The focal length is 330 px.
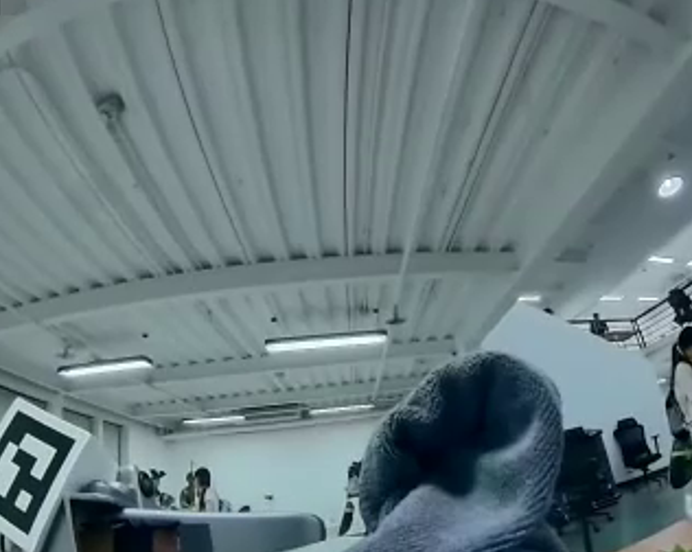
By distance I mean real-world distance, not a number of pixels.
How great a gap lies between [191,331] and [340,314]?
62.27 inches

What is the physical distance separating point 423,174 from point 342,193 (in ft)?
1.684

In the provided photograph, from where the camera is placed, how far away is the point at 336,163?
6.421 ft

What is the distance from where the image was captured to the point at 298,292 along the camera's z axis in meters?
3.038

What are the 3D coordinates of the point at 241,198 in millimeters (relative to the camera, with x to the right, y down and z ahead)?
(-634, -483, 2124)

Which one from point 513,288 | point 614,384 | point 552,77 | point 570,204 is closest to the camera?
point 552,77

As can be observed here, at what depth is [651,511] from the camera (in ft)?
6.765

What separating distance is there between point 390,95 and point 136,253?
1973 mm

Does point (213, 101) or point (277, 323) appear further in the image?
point (277, 323)

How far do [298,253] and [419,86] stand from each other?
1.433m

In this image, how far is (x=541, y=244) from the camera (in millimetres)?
2218

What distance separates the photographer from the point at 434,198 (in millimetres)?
2192

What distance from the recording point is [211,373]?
4.131m

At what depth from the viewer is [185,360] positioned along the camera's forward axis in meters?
4.087

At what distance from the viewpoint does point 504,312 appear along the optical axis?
3.126 metres

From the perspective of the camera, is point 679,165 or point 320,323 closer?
point 320,323

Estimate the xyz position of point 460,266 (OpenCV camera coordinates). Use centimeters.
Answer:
(90.6, -10.6, 259.9)
